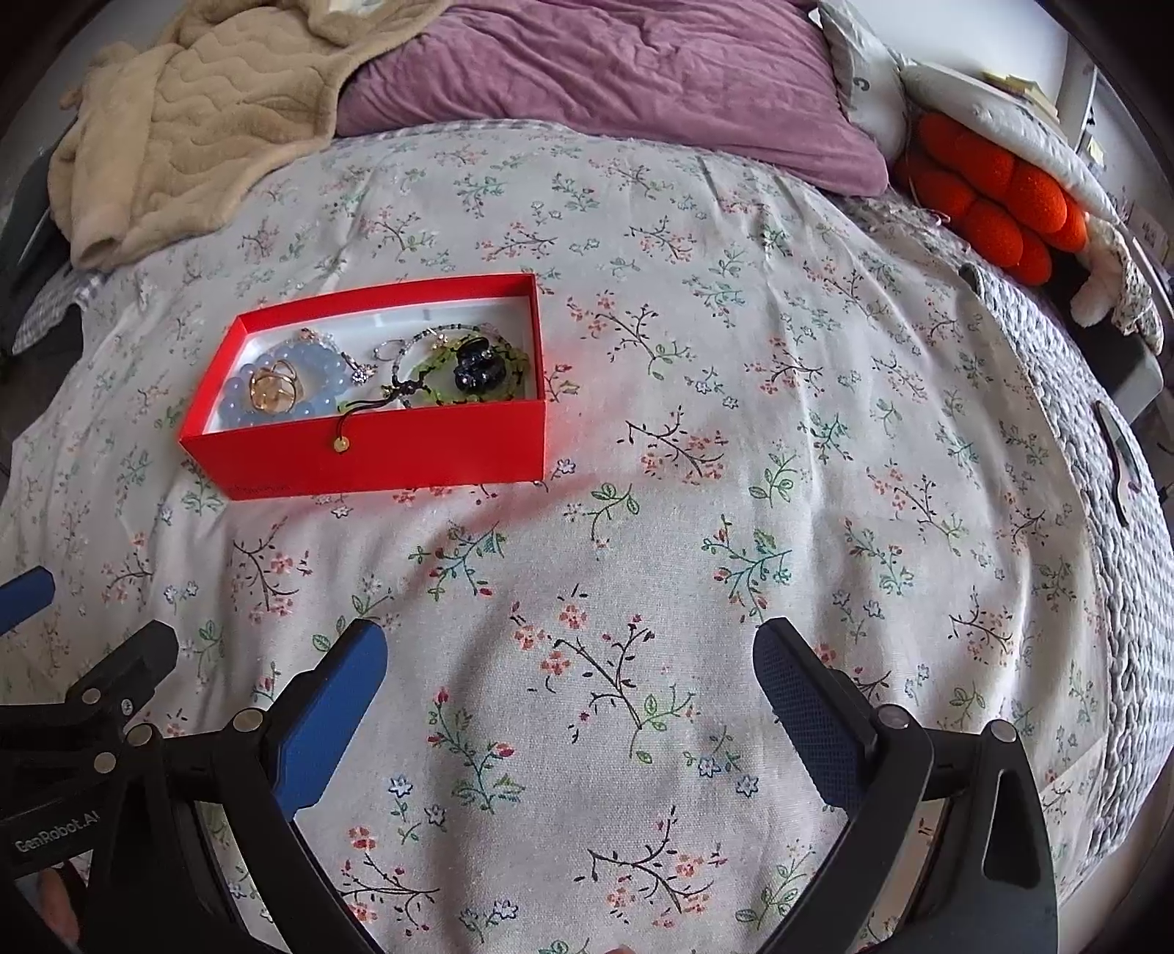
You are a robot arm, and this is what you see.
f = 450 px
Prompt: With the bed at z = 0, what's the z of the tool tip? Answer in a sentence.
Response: The tool tip's height over the bed is 1.9 in.

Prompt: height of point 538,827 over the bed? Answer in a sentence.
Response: Measured up from the bed, point 538,827 is at 0.0 in.

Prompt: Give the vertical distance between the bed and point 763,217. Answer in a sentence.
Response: Measured up from the bed, point 763,217 is at 1.4 in.

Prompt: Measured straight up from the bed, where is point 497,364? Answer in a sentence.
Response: Measured up from the bed, point 497,364 is at 1.5 in.

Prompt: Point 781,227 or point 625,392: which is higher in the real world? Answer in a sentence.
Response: Of point 781,227 and point 625,392, point 781,227 is higher.

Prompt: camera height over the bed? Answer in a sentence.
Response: The lens's height over the bed is 7.1 in.

